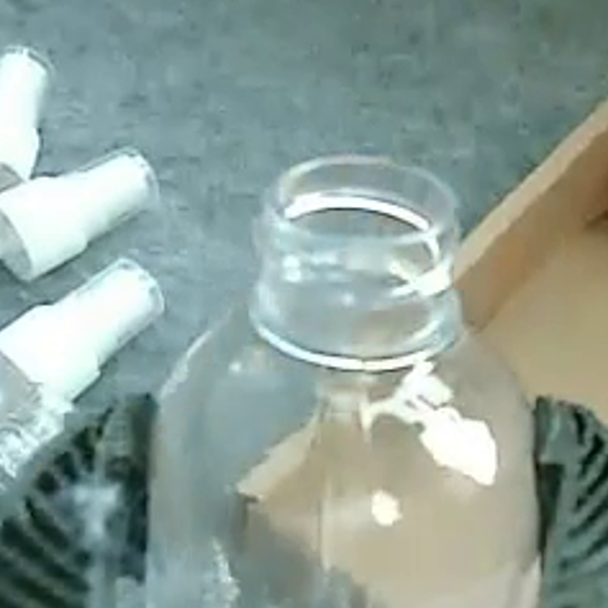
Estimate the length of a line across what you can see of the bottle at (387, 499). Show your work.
Real size ≈ 3.7 cm
Opposite edges: (152, 481), (533, 511)
Apparent size = √((533 − 152)² + (511 − 481)²) = 382 px
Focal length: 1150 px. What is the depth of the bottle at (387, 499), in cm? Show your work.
Depth = focal length × real size ÷ apparent size = 1150 × 3.7 ÷ 382 = 11.1 cm
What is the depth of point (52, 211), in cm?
28.6
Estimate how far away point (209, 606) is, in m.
0.112
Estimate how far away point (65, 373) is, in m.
0.260
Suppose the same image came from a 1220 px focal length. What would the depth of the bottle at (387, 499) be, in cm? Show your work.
Depth = focal length × real size ÷ apparent size = 1220 × 3.7 ÷ 382 = 11.8 cm
